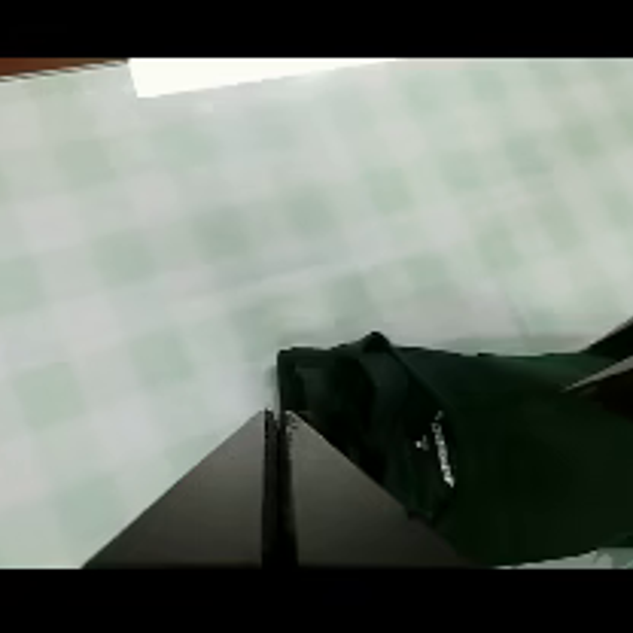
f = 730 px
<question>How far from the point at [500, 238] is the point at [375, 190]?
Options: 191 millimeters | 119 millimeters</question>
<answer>119 millimeters</answer>
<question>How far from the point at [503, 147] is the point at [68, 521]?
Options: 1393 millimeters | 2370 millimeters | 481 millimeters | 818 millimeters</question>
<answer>481 millimeters</answer>
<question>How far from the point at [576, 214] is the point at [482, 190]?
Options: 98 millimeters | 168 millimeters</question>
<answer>98 millimeters</answer>
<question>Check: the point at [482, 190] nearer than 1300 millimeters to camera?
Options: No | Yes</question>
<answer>Yes</answer>
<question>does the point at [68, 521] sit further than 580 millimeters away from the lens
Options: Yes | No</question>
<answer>No</answer>
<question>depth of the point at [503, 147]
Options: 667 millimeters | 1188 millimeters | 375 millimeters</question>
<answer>667 millimeters</answer>
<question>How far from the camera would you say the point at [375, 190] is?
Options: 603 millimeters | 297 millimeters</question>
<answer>603 millimeters</answer>
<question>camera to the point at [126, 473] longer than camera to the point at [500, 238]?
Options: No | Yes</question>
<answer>No</answer>
